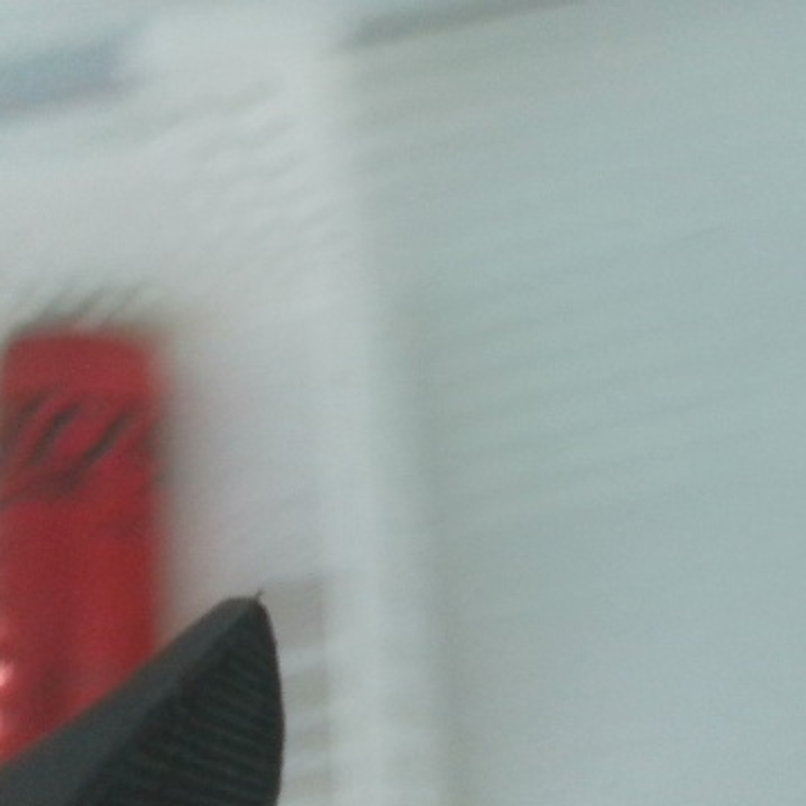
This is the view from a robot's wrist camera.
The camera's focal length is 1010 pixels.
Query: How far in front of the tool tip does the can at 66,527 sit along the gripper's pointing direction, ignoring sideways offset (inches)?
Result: 8.1 in
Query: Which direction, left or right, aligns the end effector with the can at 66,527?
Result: Left
